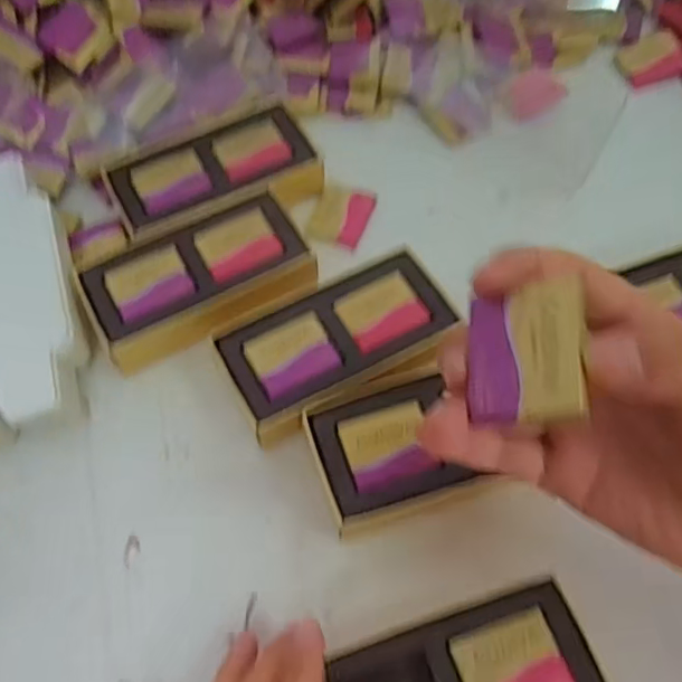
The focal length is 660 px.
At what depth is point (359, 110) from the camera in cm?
42.4

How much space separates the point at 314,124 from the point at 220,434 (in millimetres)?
210

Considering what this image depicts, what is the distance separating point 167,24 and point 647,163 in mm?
318

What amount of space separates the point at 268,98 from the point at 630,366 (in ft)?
1.06

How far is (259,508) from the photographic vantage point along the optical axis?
307 millimetres

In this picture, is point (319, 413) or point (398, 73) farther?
point (398, 73)

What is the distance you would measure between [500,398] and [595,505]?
0.198ft

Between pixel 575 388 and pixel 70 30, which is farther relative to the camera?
pixel 70 30

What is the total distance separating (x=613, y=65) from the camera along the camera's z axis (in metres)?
0.45

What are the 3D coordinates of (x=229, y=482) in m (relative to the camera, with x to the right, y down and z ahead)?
(-0.053, 0.067, 0.313)

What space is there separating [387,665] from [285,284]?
18.1 cm

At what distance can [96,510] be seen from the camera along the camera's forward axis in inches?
12.07

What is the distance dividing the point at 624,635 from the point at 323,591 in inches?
5.01

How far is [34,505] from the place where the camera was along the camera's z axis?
30.7 cm

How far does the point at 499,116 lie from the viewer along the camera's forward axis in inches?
16.60

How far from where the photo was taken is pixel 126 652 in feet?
0.92

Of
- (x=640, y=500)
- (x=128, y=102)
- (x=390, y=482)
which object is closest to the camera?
(x=640, y=500)

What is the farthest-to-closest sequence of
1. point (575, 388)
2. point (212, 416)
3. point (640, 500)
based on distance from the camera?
point (212, 416) > point (640, 500) > point (575, 388)

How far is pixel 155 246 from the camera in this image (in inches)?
13.53

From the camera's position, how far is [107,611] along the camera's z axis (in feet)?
0.94

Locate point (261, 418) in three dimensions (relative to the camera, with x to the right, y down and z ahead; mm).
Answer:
(-36, 35, 297)

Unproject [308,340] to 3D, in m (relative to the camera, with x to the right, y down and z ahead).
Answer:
(-0.016, 0.000, 0.319)

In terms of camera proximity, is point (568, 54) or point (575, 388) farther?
point (568, 54)
